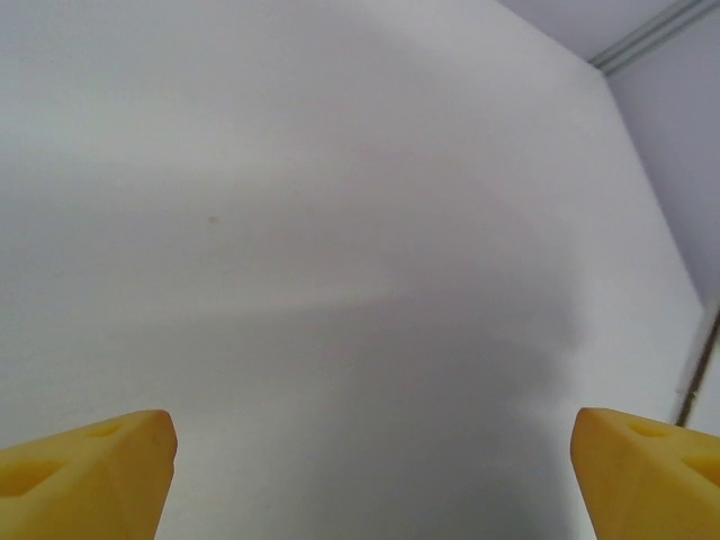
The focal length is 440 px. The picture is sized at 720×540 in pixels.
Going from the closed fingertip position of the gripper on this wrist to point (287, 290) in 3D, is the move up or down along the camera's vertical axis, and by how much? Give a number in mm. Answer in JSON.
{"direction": "up", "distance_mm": 25}

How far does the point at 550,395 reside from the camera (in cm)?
31.5

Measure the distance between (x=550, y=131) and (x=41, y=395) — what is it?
526 millimetres

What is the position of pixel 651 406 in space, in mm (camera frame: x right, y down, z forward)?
(285, 131, 420)

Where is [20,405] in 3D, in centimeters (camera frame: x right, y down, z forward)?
(-9.9, 4.0, 12.9)

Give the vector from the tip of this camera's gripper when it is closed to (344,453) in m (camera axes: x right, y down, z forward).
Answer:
(-0.007, 0.046, 0.099)

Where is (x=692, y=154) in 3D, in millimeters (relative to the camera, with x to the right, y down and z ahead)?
(522, -179, 678)

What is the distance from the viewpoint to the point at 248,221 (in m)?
0.202

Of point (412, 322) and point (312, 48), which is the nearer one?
point (412, 322)

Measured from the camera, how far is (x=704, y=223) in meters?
0.670

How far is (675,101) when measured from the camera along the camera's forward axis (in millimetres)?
692

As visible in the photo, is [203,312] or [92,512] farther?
[203,312]

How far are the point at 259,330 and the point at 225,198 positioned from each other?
61 millimetres

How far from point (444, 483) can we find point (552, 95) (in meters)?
0.511

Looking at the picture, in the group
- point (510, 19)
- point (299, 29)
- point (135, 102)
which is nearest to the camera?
point (135, 102)

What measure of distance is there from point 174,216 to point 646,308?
529mm

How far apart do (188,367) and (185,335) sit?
0.039 ft

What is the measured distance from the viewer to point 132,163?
0.577ft

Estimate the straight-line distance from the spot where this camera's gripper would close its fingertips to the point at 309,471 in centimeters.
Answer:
10.0

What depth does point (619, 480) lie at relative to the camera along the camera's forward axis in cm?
7.7

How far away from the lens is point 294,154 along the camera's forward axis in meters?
0.234

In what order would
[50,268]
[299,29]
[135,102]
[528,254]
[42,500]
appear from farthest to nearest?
1. [528,254]
2. [299,29]
3. [135,102]
4. [50,268]
5. [42,500]

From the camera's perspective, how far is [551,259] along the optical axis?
15.45 inches

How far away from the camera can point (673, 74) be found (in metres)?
0.694

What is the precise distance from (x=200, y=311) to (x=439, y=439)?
14.0 cm

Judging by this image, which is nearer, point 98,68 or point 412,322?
point 98,68

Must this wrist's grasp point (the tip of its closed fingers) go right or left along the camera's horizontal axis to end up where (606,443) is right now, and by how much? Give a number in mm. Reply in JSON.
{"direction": "right", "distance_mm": 44}
